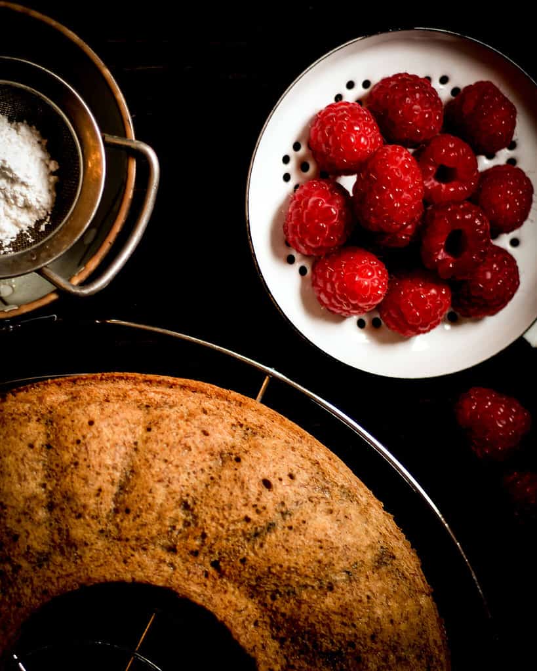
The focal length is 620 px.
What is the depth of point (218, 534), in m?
0.155
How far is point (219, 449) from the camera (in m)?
0.160
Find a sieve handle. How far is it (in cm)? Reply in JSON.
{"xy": [136, 229], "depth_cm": 16.9}
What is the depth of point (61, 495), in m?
0.155
